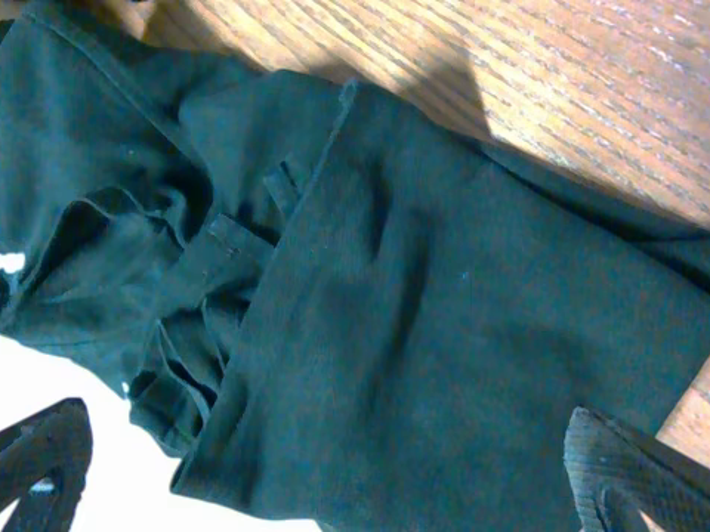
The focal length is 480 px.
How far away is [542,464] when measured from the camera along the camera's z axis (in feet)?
0.66

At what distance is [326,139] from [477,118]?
2.59 inches

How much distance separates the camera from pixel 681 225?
18.0 centimetres

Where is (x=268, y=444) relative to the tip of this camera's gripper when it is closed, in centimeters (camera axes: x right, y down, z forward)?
(-3.2, 4.2, 11.0)

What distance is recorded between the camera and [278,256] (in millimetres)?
199

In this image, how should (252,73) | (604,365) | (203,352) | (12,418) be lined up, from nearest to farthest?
1. (604,365)
2. (203,352)
3. (252,73)
4. (12,418)

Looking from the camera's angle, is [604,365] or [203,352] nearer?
[604,365]

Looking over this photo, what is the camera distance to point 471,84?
207 mm

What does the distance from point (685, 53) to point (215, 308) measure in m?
0.21

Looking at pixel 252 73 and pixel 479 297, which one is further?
pixel 252 73

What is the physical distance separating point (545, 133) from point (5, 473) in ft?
0.66

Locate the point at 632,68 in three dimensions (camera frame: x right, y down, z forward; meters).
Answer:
(0.103, -0.074, 0.184)

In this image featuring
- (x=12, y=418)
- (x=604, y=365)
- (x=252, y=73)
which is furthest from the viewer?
(x=12, y=418)

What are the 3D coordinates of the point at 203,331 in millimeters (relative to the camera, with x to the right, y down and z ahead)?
(-69, 30, 214)

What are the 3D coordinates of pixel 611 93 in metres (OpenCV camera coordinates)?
(0.097, -0.066, 0.187)

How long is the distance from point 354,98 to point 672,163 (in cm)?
12.0

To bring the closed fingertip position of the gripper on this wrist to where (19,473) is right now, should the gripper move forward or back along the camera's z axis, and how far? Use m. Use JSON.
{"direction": "back", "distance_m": 0.024}

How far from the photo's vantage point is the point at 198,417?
232 mm

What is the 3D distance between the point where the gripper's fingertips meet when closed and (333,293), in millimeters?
110

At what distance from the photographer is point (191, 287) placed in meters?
0.22

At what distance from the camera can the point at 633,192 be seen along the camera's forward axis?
0.19 m

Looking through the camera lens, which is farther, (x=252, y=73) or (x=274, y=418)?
(x=252, y=73)

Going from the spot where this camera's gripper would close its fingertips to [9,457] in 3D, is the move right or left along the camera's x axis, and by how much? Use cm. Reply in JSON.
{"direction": "left", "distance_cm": 4.6}

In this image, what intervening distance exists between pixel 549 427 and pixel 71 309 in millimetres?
246

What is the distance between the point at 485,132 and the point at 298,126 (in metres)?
0.08

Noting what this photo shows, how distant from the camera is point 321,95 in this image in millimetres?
217

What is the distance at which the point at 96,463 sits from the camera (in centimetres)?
32.0
